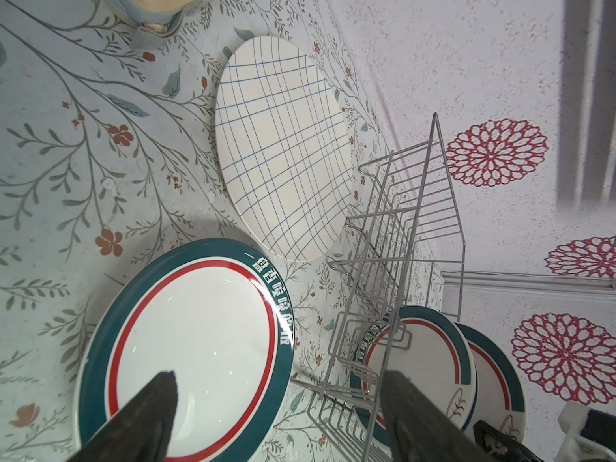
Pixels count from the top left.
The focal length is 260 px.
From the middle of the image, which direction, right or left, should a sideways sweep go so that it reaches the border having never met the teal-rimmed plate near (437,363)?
left
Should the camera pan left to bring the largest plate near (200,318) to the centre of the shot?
yes
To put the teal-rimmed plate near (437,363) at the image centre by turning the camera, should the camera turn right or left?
right
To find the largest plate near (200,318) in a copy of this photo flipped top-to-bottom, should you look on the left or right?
left
